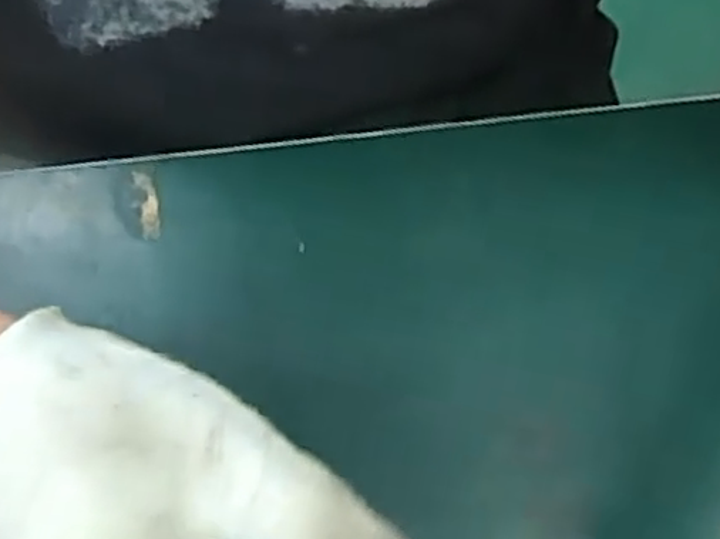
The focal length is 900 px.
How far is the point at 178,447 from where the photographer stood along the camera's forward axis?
19.7cm

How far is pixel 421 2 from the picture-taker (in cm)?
39.4

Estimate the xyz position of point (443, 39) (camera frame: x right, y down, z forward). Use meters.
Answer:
(0.036, -0.101, 0.419)

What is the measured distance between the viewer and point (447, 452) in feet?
1.037

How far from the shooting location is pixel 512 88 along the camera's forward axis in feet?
1.561

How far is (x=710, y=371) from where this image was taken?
0.351 metres

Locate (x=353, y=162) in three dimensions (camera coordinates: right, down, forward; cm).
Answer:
(-0.3, -3.9, 34.4)

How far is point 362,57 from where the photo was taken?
0.415 meters

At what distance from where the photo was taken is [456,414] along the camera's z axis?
320mm

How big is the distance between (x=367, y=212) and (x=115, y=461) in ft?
0.560

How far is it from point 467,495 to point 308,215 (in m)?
0.118

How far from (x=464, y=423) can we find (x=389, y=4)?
18.4cm

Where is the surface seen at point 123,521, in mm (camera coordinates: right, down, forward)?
(-51, 54, 183)

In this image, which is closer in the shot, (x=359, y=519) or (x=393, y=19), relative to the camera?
(x=359, y=519)

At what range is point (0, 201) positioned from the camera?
329 millimetres

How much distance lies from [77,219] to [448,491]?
0.167 metres

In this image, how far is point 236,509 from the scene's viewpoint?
0.197m

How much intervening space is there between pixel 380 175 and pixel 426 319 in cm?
5.8
